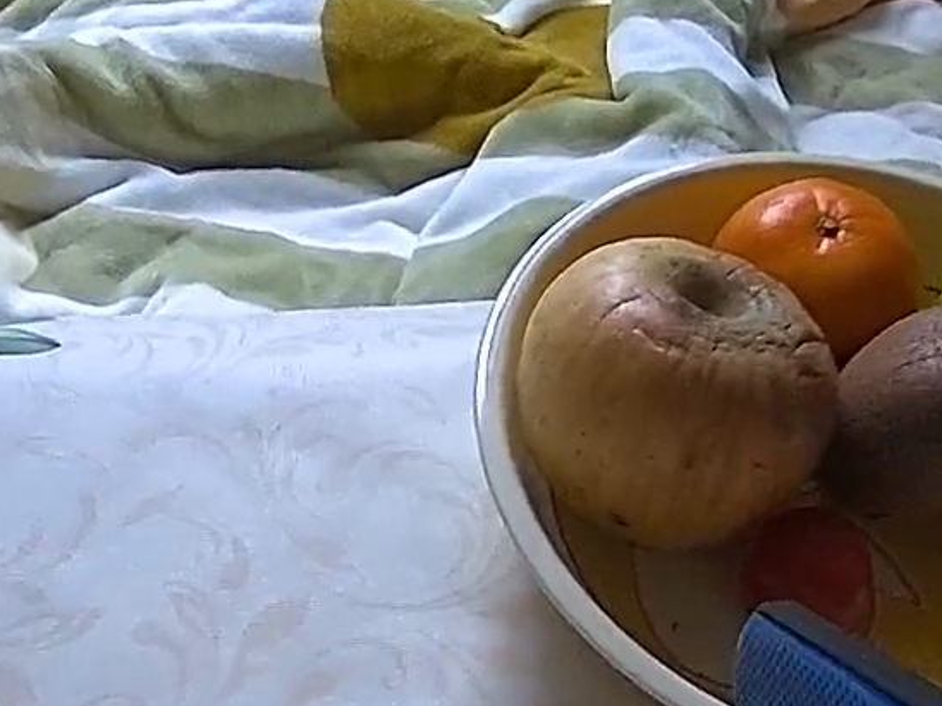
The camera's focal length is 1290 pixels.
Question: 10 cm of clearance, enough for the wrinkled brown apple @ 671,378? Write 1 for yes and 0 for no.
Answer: 1

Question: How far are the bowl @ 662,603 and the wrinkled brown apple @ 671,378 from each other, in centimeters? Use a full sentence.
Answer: The real-world distance between the bowl @ 662,603 and the wrinkled brown apple @ 671,378 is approximately 5.9 cm.

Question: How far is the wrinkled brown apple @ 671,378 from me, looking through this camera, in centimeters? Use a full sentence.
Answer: The range from the camera to the wrinkled brown apple @ 671,378 is 24.9 cm.

